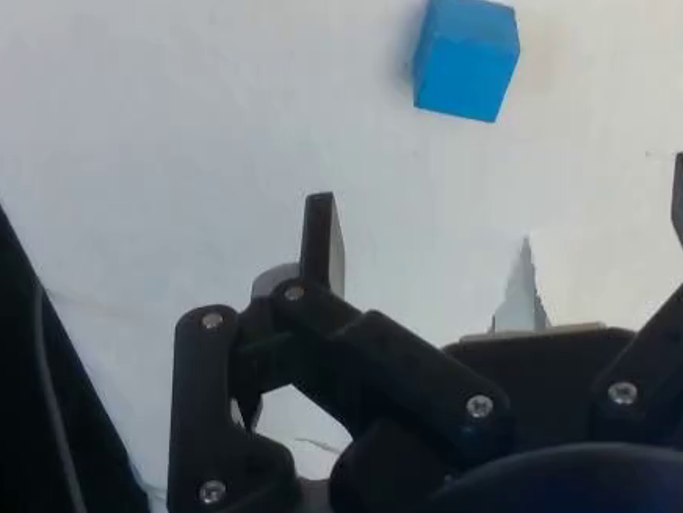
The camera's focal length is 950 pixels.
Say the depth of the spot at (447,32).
533 mm
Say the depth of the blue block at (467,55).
535 mm
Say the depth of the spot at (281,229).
694 mm
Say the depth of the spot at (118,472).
1129 mm
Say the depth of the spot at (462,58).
536 mm
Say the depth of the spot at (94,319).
765 mm
